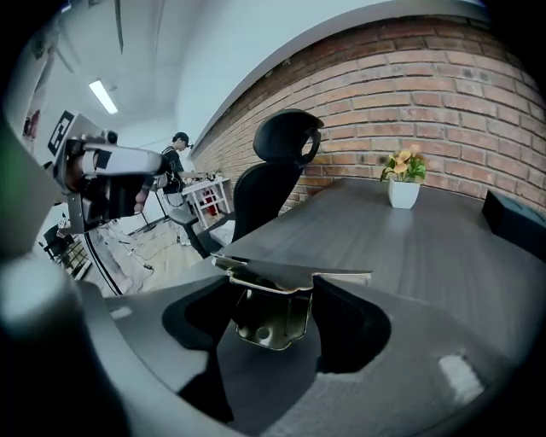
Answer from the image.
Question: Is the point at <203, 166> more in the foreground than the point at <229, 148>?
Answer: no

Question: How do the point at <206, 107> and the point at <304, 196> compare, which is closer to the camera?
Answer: Checking the point at <206, 107> against the point at <304, 196>, the one with less depth is the point at <304, 196>.

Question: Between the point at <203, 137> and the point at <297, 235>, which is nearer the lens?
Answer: Of the point at <297, 235> and the point at <203, 137>, the lower depth value goes to the point at <297, 235>.

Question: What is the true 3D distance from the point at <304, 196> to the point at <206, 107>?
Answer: The estimated distance from the point at <206, 107> to the point at <304, 196> is 54.4 inches.

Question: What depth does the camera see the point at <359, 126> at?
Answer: In this image, the depth of the point at <359, 126> is roughly 16.2 inches.

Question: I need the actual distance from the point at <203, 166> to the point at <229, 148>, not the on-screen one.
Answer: Going straight from the point at <203, 166> to the point at <229, 148> covers 58.2 inches.

